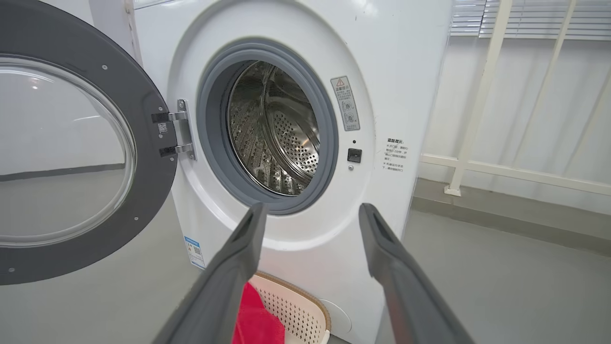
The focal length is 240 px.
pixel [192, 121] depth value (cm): 52.1
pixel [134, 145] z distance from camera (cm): 44.4
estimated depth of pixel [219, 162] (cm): 54.1
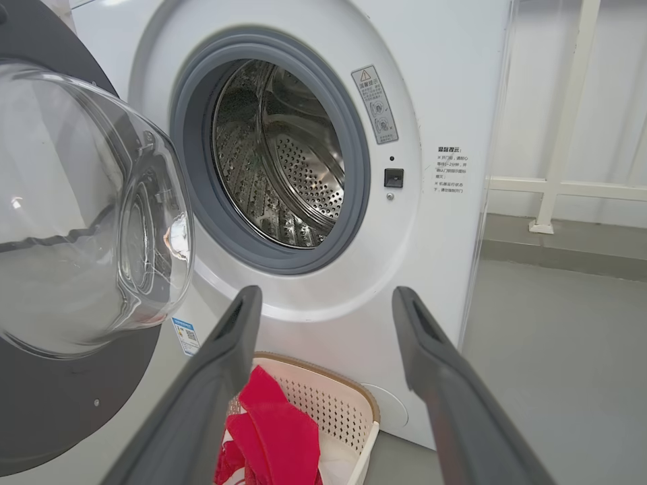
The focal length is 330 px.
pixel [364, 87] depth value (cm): 34.9
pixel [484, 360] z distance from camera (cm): 70.0
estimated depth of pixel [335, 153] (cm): 70.8
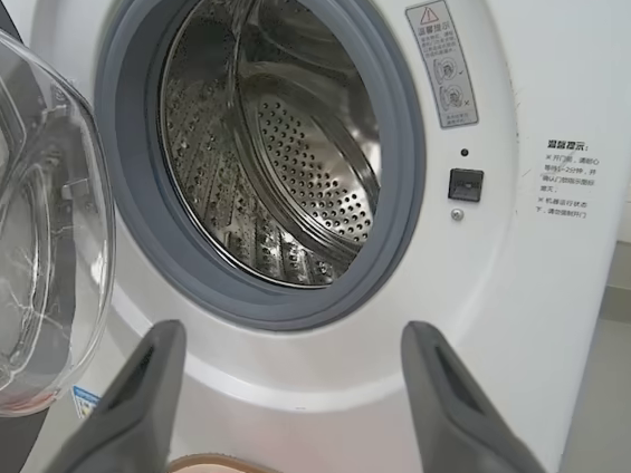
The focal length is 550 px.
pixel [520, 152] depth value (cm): 34.0
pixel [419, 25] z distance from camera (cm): 35.7
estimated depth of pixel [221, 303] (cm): 53.8
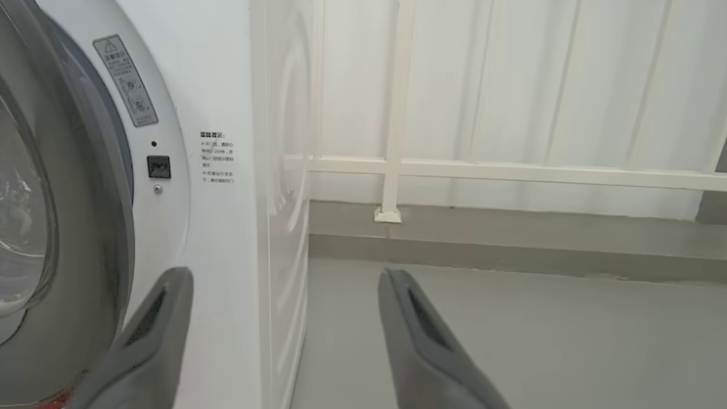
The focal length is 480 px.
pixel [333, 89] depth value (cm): 121.4
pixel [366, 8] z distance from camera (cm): 114.8
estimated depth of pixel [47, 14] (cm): 36.6
